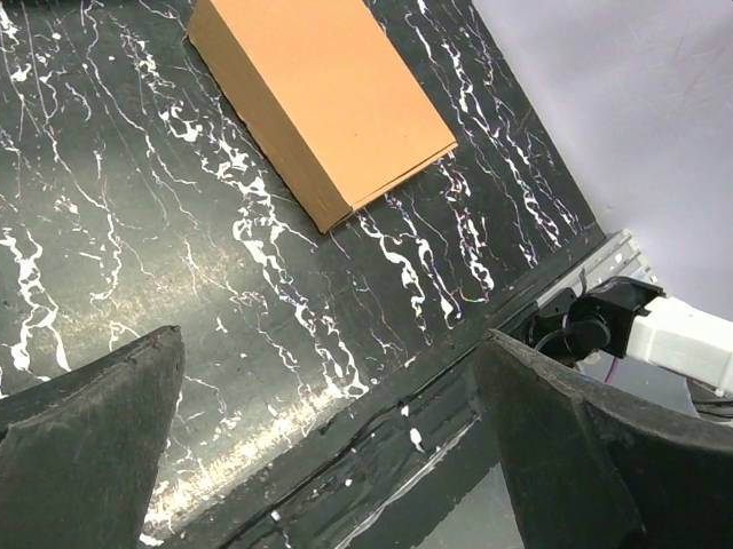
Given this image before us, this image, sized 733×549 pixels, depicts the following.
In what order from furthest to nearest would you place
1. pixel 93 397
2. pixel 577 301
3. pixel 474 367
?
1. pixel 474 367
2. pixel 577 301
3. pixel 93 397

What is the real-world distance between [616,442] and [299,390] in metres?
0.420

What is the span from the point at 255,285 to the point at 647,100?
0.601 meters

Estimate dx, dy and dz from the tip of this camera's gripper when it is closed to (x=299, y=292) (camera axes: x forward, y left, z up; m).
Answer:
(0.354, 0.058, 0.001)

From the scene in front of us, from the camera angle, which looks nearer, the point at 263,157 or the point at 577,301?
the point at 263,157

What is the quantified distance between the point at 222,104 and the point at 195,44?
0.069 meters

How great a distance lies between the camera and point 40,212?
1.312ft

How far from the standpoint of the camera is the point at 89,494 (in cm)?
9.0

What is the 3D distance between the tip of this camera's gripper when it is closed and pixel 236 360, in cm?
32.8

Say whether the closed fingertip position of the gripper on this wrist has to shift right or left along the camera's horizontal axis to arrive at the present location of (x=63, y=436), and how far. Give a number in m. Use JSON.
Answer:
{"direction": "left", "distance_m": 0.040}

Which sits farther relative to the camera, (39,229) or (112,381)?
(39,229)

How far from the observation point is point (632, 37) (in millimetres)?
684

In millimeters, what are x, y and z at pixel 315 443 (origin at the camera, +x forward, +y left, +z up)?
(470, 49, -162)

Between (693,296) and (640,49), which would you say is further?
(693,296)

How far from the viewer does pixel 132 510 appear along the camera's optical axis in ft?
0.357

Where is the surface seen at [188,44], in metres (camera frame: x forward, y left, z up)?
(0.512, 0.189, 0.244)

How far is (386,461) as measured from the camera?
50.5cm

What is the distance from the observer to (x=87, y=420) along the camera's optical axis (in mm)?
89

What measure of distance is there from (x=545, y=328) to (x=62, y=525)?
1.991 ft

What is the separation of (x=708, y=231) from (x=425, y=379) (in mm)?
486

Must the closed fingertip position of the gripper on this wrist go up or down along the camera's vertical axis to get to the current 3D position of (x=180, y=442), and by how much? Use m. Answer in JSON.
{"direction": "down", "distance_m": 0.124}

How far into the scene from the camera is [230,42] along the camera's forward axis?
0.475 meters

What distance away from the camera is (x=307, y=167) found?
49.4cm

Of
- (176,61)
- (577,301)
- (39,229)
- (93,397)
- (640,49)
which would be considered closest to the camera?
(93,397)

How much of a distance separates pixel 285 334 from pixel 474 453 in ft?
0.838

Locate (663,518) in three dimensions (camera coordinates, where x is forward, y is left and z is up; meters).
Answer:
(0.068, -0.040, -0.033)

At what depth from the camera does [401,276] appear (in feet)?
1.876
